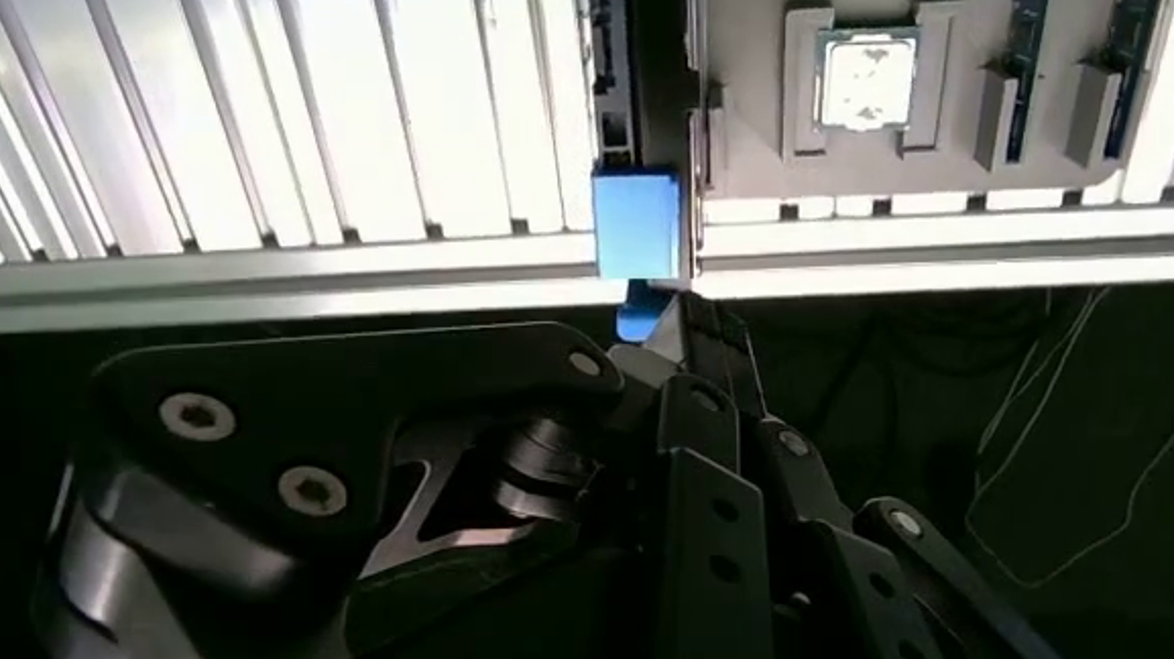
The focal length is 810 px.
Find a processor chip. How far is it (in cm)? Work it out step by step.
Location: (867, 68)
Edge pixels: (865, 131), (868, 31)
Span in pixels = sqrt((868 - 865)^2 + (131 - 31)^2) = 100 px
Actual span ≈ 3.5 cm
Distance from the camera = focal length * actual span / span in pixels = 810 * 3.5 / 100 = 28.4 cm
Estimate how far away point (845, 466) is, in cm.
142.9
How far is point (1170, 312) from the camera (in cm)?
126.0
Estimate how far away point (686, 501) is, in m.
0.093
